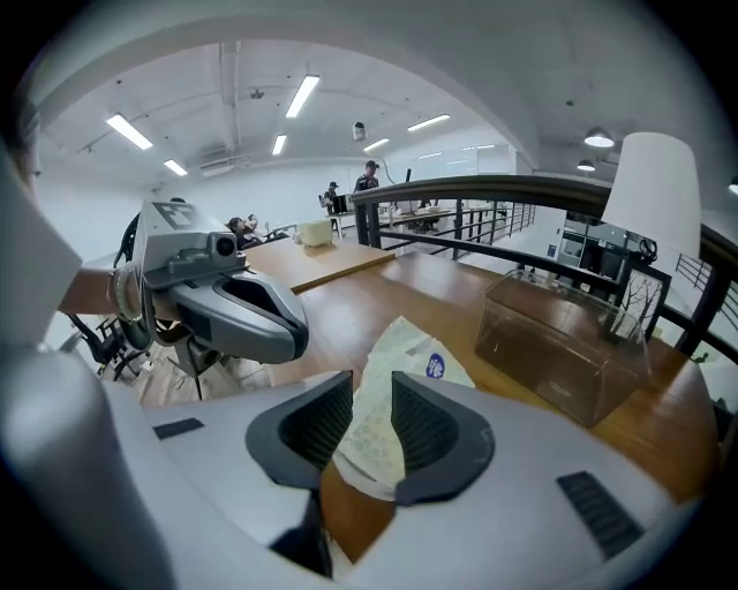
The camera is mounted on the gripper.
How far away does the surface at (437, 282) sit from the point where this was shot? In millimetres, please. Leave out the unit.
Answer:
440
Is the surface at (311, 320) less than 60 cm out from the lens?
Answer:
Yes.
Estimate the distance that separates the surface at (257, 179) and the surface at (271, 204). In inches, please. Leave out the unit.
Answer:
34.4
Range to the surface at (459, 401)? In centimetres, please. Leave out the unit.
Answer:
6.7
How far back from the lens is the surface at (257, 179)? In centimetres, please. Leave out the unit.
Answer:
401.7
